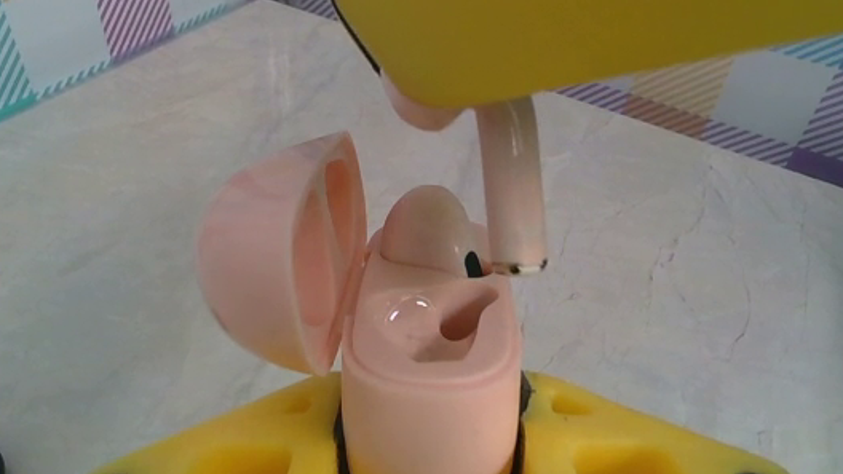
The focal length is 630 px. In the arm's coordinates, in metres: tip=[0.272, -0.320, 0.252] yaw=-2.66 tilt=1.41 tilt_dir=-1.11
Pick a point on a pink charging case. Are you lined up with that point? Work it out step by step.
Pink charging case: pixel (296, 288)
Going straight down, the gripper lands at: (432, 411)
Gap right in the picture: about -0.018 m
Gap up in the picture: about -0.006 m, after correcting for the viewing angle (in raw pixels, the point is above the landing spot)
Picture right, in the arm's axes = (cos(yaw), sin(yaw)) = (cos(-2.66), sin(-2.66)) = (-0.886, -0.463)
Picture up, in the arm's axes = (-sin(yaw), cos(yaw)) = (0.463, -0.886)
Move = gap right * picture right + gap up * picture up = -0.018 * (-0.886, -0.463) + (-0.006) * (0.463, -0.886) = (0.013, 0.014) m
Goal = tip + move = (0.272, -0.320) + (0.013, 0.014) = (0.285, -0.306) m
Distance to move = sqrt(0.013^2 + 0.014^2) = 0.019 m
Lined up (within 0.02 m)? 0.019 < 0.02, so yes
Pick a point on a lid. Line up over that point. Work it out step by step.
Lid: pixel (281, 240)
Going straight down, the gripper lands at: (432, 411)
Gap right in the picture: about -0.020 m
Gap up in the picture: about -0.003 m
Picture right, in the arm's axes = (cos(yaw), sin(yaw)) = (cos(-2.66), sin(-2.66)) = (-0.886, -0.463)
Picture up, in the arm's axes = (-sin(yaw), cos(yaw)) = (0.463, -0.886)
Move = gap right * picture right + gap up * picture up = -0.020 * (-0.886, -0.463) + (-0.003) * (0.463, -0.886) = (0.016, 0.012) m
Goal = tip + move = (0.272, -0.320) + (0.016, 0.012) = (0.288, -0.308) m
Distance to move = sqrt(0.016^2 + 0.012^2) = 0.02000 m
Lined up before moving (within 0.02 m)? 0.02000 >= 0.02, so no
